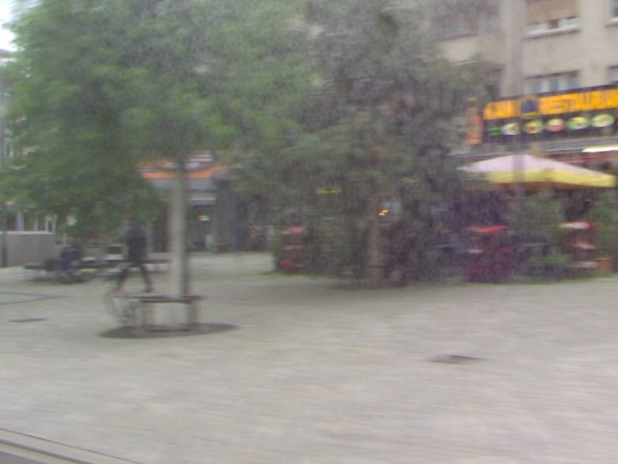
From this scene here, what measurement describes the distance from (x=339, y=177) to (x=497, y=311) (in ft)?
18.3

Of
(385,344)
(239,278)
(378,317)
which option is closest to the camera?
(385,344)

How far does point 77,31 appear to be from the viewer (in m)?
11.0

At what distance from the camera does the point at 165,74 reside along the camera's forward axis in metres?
11.6

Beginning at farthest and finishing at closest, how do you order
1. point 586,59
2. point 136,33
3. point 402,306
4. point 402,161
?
point 586,59
point 402,161
point 402,306
point 136,33

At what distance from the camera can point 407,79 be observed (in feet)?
52.6

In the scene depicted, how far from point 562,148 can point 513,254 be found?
353 inches

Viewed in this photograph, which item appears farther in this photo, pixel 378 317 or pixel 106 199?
pixel 106 199

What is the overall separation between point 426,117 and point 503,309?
5134 mm

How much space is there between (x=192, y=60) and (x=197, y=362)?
4489 mm

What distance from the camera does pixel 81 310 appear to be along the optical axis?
16.5 metres

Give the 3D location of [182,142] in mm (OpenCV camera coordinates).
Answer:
(-1744, -1228, 11785)

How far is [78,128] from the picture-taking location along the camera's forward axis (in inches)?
458

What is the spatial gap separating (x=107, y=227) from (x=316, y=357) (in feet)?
54.9

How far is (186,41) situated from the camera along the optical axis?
1185 centimetres

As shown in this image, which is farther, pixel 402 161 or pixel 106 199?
pixel 106 199

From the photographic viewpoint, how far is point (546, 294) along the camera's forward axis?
48.9 ft

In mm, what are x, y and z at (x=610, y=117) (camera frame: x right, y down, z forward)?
(9509, -3504, 23390)

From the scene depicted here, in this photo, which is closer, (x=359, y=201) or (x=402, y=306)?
(x=402, y=306)

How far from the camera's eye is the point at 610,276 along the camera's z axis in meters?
17.6

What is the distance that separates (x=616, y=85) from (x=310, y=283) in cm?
1357

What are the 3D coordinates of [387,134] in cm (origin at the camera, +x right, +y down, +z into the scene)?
(166, -196, 1632)

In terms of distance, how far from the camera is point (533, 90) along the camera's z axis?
92.3 feet
